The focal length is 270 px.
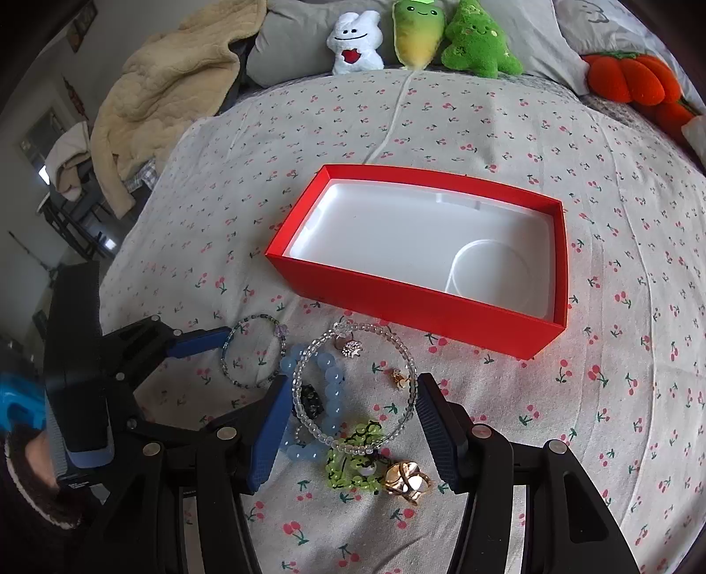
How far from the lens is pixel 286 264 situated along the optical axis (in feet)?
0.538

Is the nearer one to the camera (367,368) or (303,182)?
(367,368)

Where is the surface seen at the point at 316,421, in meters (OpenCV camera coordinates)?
(-0.024, 0.070, 0.162)

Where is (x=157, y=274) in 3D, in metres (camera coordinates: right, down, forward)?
(-0.247, -0.045, 0.274)

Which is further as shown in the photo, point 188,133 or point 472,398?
point 188,133

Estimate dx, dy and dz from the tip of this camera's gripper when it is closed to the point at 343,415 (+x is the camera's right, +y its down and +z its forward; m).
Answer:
(-0.008, 0.028, 0.031)

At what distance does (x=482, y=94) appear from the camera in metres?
0.242

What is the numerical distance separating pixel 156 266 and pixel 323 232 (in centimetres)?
25.7

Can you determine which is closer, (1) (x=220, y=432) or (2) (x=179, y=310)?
(1) (x=220, y=432)

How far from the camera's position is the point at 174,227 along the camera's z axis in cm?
31.7

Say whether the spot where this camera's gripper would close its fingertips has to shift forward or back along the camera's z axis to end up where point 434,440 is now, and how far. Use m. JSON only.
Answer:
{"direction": "back", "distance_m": 0.045}

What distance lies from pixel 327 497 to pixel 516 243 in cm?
19.5

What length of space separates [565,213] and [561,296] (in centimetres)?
13.2

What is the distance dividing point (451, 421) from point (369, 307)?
0.345 feet

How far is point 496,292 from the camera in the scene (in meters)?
0.139

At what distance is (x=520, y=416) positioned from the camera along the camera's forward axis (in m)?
0.130

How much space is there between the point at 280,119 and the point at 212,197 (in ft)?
0.562

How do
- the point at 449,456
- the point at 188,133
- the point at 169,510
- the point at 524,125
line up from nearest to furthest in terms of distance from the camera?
1. the point at 169,510
2. the point at 449,456
3. the point at 524,125
4. the point at 188,133

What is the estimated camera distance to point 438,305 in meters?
0.134

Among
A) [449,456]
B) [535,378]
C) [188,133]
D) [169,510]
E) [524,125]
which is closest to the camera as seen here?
[169,510]

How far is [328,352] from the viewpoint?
18.3 centimetres

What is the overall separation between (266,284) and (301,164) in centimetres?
16.3

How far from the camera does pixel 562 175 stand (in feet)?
0.655

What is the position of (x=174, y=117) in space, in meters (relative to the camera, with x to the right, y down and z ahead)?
(-0.578, -0.624, 0.563)

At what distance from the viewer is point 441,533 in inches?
4.31

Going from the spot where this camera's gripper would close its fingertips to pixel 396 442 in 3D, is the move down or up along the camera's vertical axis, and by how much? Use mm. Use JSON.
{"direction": "down", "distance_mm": 40}

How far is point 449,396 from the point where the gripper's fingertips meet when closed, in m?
0.061
